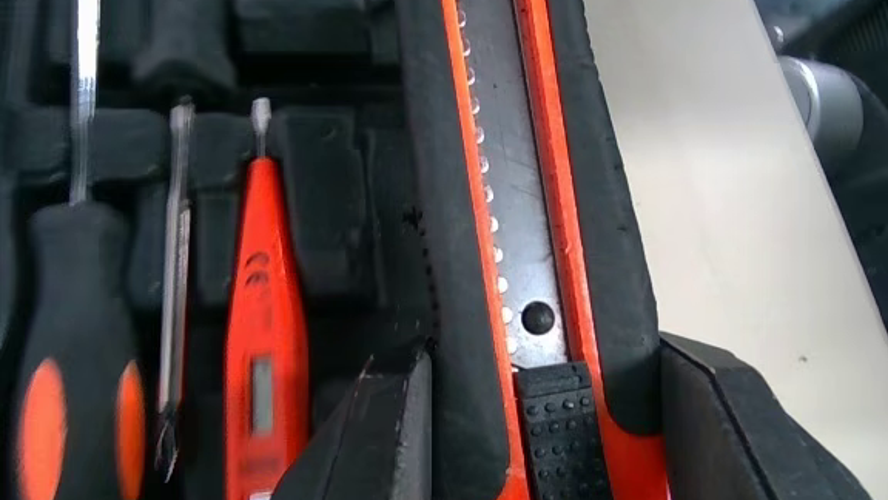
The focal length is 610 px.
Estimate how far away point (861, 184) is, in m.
0.313
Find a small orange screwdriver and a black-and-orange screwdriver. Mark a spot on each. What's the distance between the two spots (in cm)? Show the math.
Small orange screwdriver: at (262, 355), depth ≈ 13.6 cm
Black-and-orange screwdriver: at (70, 414), depth ≈ 12.4 cm
Gap across the image ≈ 3.7 cm
Depth gap = 13.6 − 12.4 = 1.2 cm
Distance = √(gap across the image² + depth gap²) = √(3.7² + 1.2²) = 3.9 cm
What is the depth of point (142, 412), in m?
0.135
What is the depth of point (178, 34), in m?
0.153
